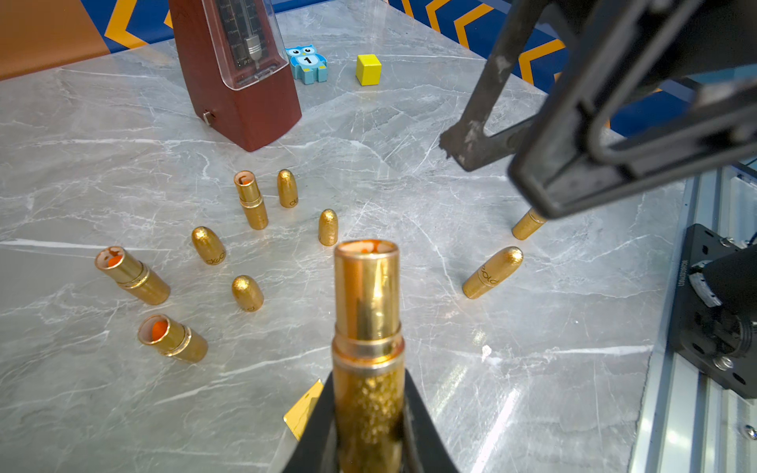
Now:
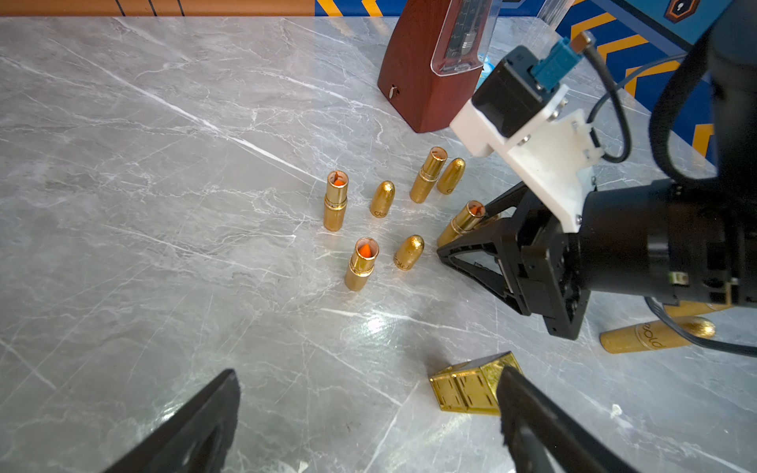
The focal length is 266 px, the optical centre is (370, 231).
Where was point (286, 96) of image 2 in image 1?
[75, 163]
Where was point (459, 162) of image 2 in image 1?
[283, 174]
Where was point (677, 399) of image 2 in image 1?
[534, 314]
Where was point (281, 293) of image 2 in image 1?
[97, 409]
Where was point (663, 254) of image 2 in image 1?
moved
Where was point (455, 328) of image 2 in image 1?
[320, 348]
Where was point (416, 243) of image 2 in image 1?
[242, 284]
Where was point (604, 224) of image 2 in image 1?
moved
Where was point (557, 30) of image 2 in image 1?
[387, 2]
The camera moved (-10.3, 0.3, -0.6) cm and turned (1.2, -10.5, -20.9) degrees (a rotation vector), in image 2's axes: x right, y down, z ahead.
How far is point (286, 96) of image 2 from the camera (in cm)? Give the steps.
In image 1: (75, 163)
Lens distortion: small, but non-square pixels can throw off triangulation
Depth ≈ 32.4 cm
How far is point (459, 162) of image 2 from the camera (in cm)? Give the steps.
In image 1: (283, 174)
Lens distortion: small
With the camera's turn undone = (283, 174) rotated by (-1.2, 10.5, 20.9) degrees = (357, 164)
Shift in x = 357 − 459 = -102 px
Pixels from centre = 357 − 370 = -13 px
Depth = (focal length × move right − pixels from centre × move ahead) / shift = (266 × (-10.3) − (-13) × (-0.6)) / (-102) = (-2739.8 − 7.8) / (-102) = -2747.6 / (-102) = 26.9 cm
